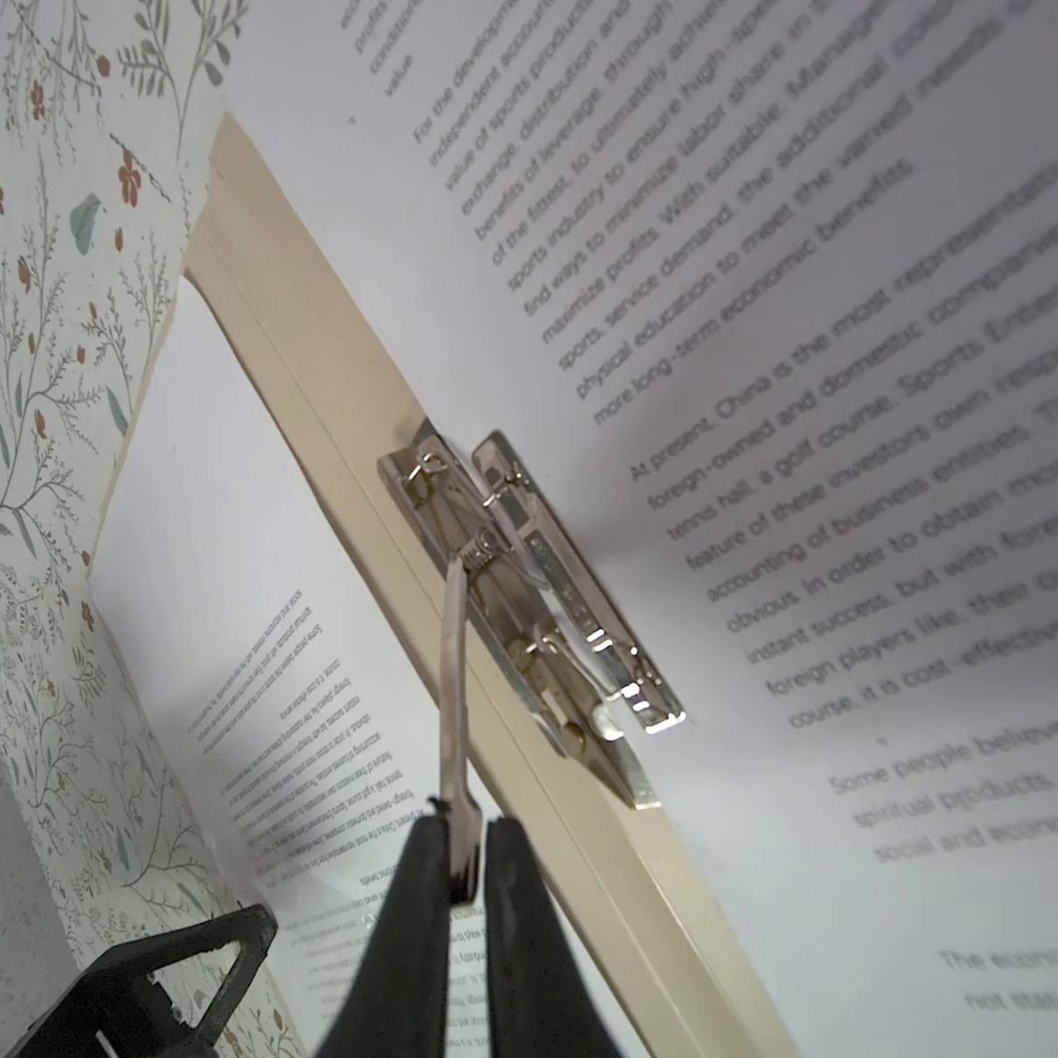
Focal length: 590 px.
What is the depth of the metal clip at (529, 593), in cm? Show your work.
Actual span ≈ 9.0 cm
Endpoints: (421, 429), (638, 759)
Apparent span = √((638 - 421)² + (759 - 429)²) = 395 px
Distance = focal length × actual span / apparent span = 590 × 9.0 / 395 = 13.4 cm
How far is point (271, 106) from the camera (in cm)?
16.4
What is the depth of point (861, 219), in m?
0.089
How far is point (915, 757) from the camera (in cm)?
10.0
